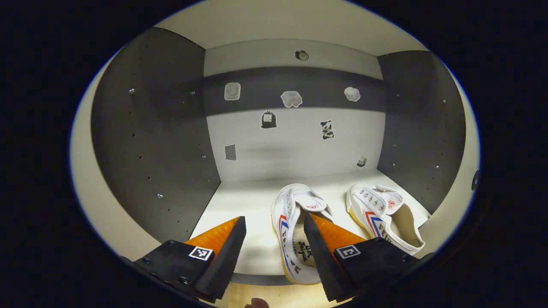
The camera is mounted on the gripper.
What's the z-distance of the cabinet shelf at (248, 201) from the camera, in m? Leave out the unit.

0.291

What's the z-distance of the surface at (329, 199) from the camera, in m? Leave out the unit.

0.276

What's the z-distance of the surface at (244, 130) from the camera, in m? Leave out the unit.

0.309

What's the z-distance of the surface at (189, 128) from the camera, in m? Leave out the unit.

0.229

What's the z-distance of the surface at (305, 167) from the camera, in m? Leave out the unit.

0.364

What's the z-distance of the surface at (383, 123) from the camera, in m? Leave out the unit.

0.300

